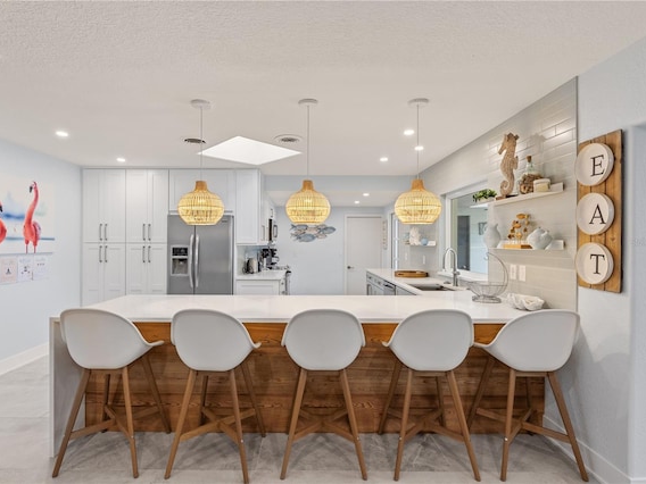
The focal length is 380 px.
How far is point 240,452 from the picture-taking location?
79.8 inches

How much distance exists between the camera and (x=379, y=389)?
257 cm

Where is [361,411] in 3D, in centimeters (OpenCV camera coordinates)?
(25, 114, 257)

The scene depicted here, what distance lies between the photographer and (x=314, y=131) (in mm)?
3435

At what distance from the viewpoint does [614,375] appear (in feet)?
6.85

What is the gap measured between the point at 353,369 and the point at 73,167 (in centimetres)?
443

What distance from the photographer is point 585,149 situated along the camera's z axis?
2.26 m

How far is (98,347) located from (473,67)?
2620mm

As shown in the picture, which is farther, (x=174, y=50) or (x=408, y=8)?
(x=174, y=50)

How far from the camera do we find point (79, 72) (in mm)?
2181

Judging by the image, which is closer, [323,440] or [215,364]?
[215,364]

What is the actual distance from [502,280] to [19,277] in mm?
4652

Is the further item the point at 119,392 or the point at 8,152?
the point at 8,152

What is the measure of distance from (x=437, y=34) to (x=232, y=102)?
1468 millimetres

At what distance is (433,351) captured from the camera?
82.4 inches

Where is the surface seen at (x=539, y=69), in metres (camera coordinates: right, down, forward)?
(1.24, -0.99, 2.25)

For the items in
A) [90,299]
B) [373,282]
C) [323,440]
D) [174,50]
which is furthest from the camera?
[373,282]

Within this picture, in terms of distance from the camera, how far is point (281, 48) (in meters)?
1.96

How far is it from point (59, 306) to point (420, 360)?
14.4ft

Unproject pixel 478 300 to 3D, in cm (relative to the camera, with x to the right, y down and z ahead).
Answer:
(119, 45, 298)

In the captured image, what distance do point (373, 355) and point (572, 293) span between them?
1277 mm

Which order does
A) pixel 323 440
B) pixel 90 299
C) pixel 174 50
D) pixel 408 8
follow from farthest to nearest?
1. pixel 90 299
2. pixel 323 440
3. pixel 174 50
4. pixel 408 8

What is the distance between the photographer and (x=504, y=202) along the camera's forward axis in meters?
2.92
